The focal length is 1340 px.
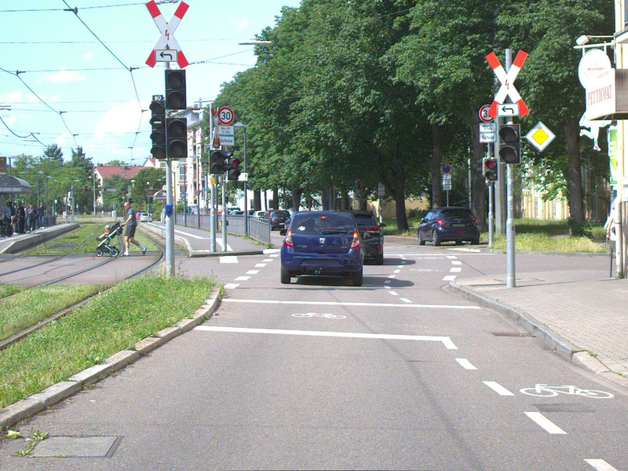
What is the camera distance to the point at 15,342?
14644 millimetres

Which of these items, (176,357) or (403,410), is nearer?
(403,410)

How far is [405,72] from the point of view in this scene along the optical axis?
2154 inches

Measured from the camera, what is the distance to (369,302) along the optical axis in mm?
21991

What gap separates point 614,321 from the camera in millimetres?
17476

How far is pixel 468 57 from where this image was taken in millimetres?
44549

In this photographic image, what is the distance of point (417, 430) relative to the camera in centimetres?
942

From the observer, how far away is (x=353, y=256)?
27030 millimetres

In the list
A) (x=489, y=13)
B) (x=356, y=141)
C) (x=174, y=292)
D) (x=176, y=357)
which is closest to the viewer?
(x=176, y=357)

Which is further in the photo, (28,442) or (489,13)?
(489,13)

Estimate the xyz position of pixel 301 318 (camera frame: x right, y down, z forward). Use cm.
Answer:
(-17, 112, 1821)

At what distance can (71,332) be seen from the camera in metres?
15.1

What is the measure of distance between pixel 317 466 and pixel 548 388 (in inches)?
172

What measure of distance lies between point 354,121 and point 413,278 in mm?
35138

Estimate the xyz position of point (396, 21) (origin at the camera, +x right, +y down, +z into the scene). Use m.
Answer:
(3.38, -8.67, 54.90)

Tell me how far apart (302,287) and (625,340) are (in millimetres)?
10762

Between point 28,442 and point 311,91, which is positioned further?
point 311,91

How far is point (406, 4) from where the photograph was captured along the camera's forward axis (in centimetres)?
5516

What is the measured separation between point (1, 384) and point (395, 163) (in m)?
65.7

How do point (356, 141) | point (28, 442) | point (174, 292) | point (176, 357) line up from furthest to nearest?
point (356, 141) → point (174, 292) → point (176, 357) → point (28, 442)

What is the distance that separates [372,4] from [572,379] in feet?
146

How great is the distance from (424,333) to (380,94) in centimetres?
4048

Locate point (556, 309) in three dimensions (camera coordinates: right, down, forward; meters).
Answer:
(3.62, 1.09, 20.06)
